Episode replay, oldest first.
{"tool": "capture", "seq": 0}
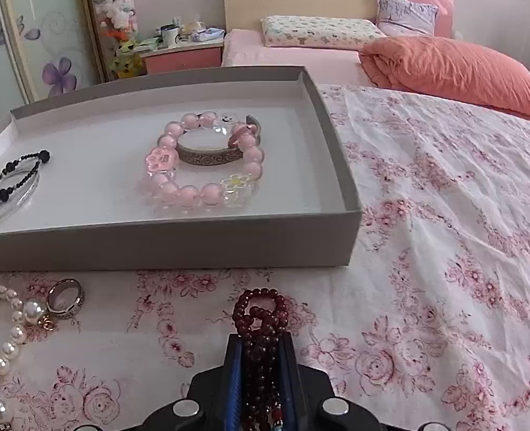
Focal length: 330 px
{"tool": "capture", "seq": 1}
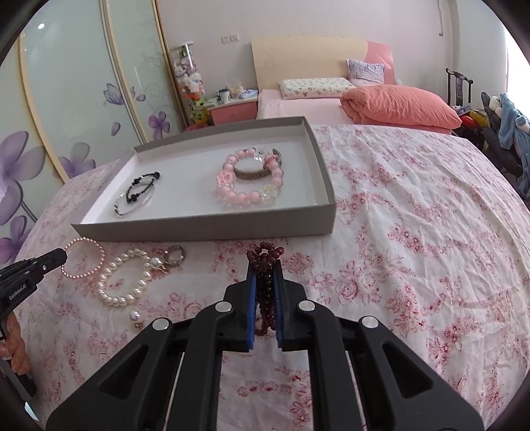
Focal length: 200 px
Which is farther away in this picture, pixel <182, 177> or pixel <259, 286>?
Pixel <182, 177>, by depth.
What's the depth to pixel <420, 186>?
Close to 19 cm.
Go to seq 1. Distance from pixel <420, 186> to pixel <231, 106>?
Straight line: 183 cm.
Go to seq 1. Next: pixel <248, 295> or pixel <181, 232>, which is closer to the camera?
That's pixel <248, 295>.
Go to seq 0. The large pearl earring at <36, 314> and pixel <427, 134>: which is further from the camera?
That would be pixel <427, 134>.
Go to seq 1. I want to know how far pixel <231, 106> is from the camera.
It's about 167 cm away.
